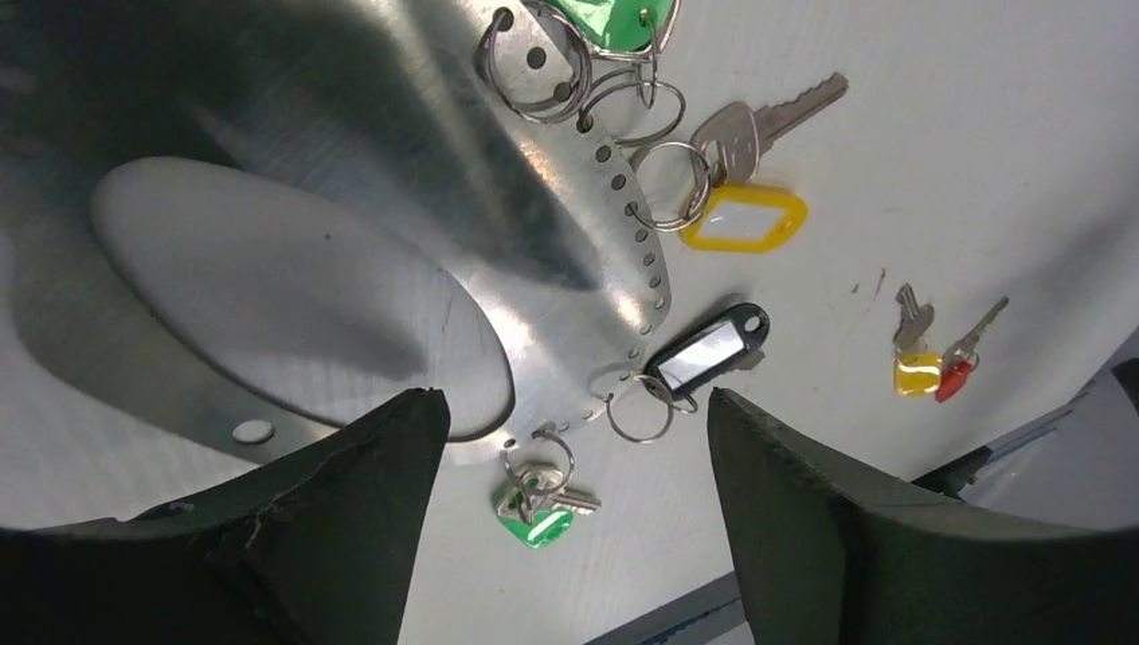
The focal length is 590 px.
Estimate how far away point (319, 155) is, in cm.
9.2
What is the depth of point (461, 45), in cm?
9.2
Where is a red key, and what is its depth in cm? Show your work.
Pixel: (955, 375)
Endpoints: (935, 397), (969, 363)
Apparent size = sqrt((969 - 935)^2 + (397 - 363)^2) = 48 px
Actual size: about 3.0 cm
Distance from the camera = focal length * actual size / apparent size = 590 * 3.0 / 48 = 36.9 cm
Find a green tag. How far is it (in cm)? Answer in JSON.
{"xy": [606, 34], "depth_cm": 10.2}
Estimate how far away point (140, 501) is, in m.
0.120
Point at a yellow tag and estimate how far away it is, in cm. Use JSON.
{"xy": [734, 229], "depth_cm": 15.7}
